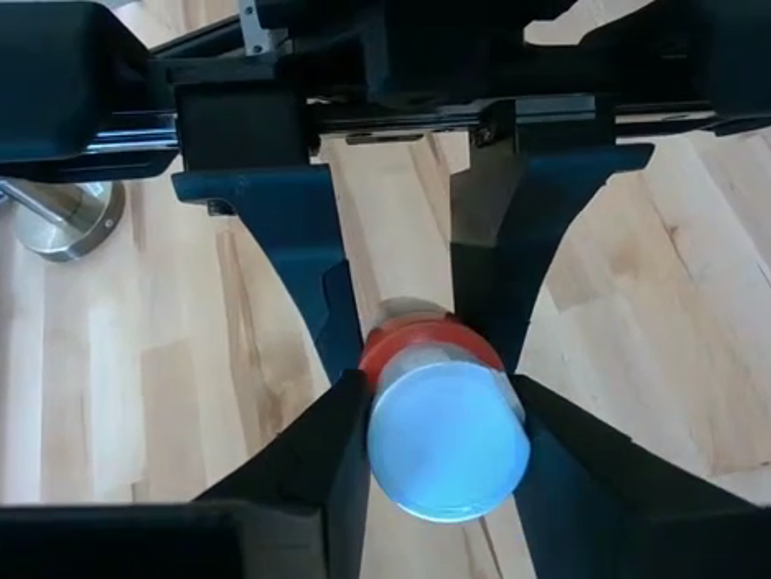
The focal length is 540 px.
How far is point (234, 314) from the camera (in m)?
0.410
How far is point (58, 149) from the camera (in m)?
0.090
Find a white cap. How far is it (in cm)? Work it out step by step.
Position in the image: (447, 436)
Endpoints: (425, 519), (472, 361)
Apparent span = sqrt((472 - 425)**2 + (519 - 361)**2) = 165 px
Actual span ~ 2.7 cm
Distance from the camera = focal length * actual span / apparent span = 540 * 2.7 / 165 = 8.8 cm
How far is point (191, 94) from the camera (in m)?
0.099
